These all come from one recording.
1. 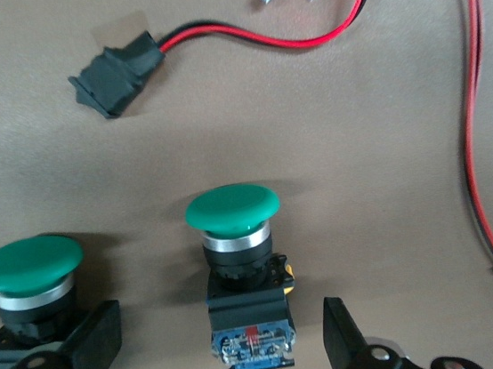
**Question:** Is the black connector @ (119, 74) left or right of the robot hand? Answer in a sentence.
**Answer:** In this image, the black connector @ (119, 74) sits on the gripper's left.

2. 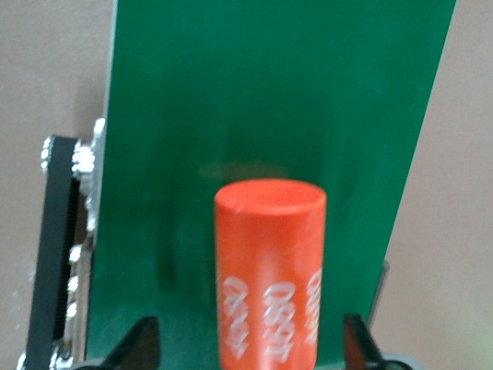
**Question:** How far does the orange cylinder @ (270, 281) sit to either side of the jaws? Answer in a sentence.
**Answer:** The left-right offset of the orange cylinder @ (270, 281) with respect to the end effector is 0.3 inches to the right.

